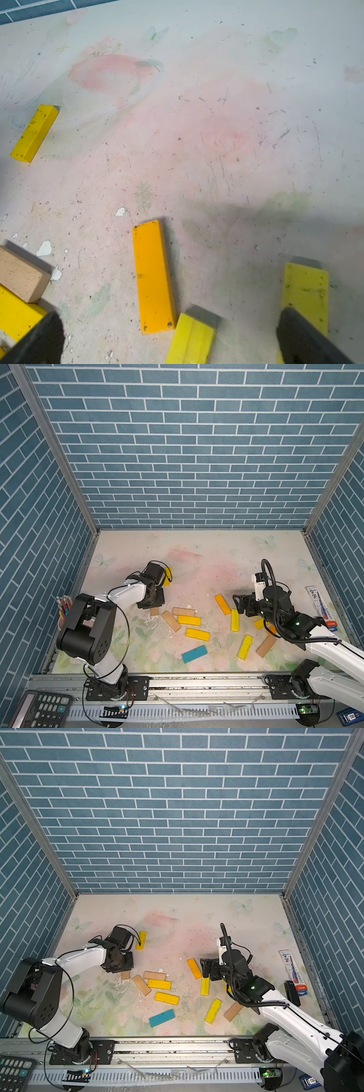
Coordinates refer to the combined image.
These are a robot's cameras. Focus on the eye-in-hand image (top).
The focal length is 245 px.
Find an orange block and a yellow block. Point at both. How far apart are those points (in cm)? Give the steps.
Orange block: pixel (153, 278), depth ≈ 22.1 cm
Yellow block: pixel (189, 350), depth ≈ 18.9 cm
Offset across the image ≈ 4.9 cm
Depth offset = 22.1 - 18.9 = 3.2 cm
Total distance = √(offset across the image² + depth offset²) = √(4.9² + 3.2²) = 5.9 cm
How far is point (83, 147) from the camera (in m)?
0.344
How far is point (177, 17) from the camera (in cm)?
40.9
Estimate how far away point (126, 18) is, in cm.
45.6
